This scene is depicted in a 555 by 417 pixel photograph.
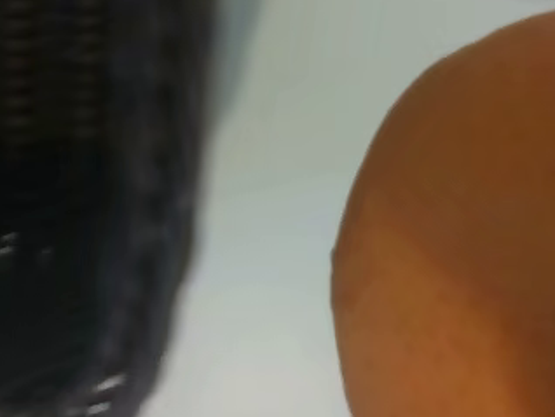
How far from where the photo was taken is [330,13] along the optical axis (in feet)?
0.87

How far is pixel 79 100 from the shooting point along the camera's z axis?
0.27 metres

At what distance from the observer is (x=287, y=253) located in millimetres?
280

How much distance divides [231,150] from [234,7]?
44 millimetres

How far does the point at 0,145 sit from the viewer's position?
266 mm

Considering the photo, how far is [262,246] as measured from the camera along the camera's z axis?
0.28m

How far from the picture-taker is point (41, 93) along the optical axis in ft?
0.87

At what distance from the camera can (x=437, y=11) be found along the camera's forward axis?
26.2cm

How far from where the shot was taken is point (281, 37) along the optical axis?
26.7 cm

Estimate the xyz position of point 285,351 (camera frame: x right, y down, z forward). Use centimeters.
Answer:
(0.2, 4.5, 28.6)

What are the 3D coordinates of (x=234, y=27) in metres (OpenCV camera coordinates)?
(-0.013, -0.055, 0.268)

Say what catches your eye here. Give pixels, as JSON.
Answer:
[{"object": "dark brown woven basket", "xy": [142, 300]}, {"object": "orange", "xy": [541, 248]}]

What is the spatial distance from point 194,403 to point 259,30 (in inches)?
4.71

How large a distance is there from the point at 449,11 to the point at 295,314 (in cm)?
10.5
